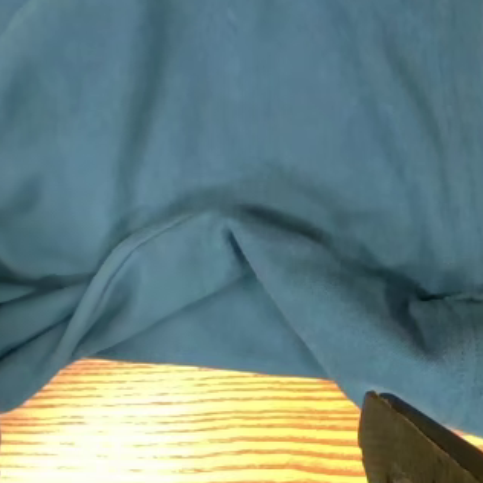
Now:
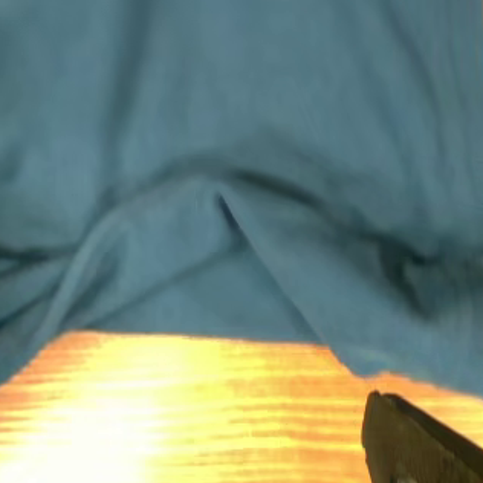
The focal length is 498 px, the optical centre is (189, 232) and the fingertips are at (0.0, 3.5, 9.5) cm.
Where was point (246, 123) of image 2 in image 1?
[255, 161]
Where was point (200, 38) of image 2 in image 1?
[213, 81]
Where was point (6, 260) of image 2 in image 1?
[23, 288]
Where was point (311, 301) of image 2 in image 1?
[316, 335]
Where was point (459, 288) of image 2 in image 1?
[462, 324]
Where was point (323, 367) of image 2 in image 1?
[330, 402]
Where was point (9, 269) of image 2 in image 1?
[26, 297]
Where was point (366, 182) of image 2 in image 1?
[372, 220]
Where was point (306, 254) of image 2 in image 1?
[313, 288]
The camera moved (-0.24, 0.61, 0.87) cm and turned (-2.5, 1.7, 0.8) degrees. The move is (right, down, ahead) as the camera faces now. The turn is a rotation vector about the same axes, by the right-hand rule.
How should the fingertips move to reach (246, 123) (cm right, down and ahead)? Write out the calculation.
In image 1: (255, 161)
Lens distortion: small, but there's too little parallax to triangulate reliably
Estimated depth ≈ 27.2 cm
Right of the camera = (x − centre x) × depth ÷ focal length = (246 − 189) × 27.2 ÷ 498 = 3.1 cm
Down from the camera = (y − centre y) × depth ÷ focal length = (123 − 232) × 27.2 ÷ 498 = -6.0 cm
Offset = (right, down, depth) − fingertips = (3.1, -6.0, 27.2) − (0.0, 3.5, 9.5) = (3.1, -9.5, 17.7) cm
Is that point where the fingertips would close? no
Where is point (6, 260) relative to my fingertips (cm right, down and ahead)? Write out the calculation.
In image 1: (23, 288)
Lens distortion: small
Corrected for the turn = (23, 288) rotated by (2.5, -1.7, -0.8) degrees = (8, 269)
Parallax in y = 269 − 260 = 9 px, too small to triangulate
Estimated depth ≈ 31.7 cm
Right of the camera = (x − centre x) × depth ÷ focal length = (6 − 189) × 31.7 ÷ 498 = -11.6 cm
Down from the camera = (y − centre y) × depth ÷ focal length = (260 − 232) × 31.7 ÷ 498 = 1.8 cm
Offset = (right, down, depth) − fingertips = (-11.6, 1.8, 31.7) − (0.0, 3.5, 9.5) = (-11.6, -1.7, 22.2) cm
Is that point where the fingertips would close? no
